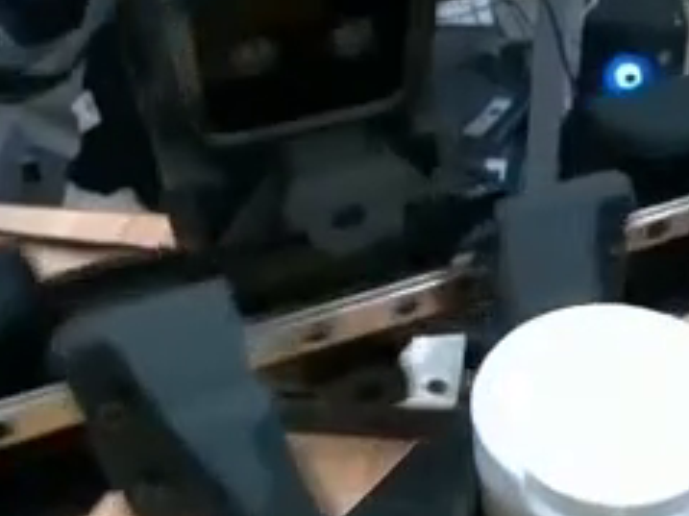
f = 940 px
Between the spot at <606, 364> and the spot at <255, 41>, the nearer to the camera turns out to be the spot at <606, 364>.
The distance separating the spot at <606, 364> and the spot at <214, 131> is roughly 0.10 meters.
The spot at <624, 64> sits 2.07 meters from the camera.
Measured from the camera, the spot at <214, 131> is 0.18 meters away.
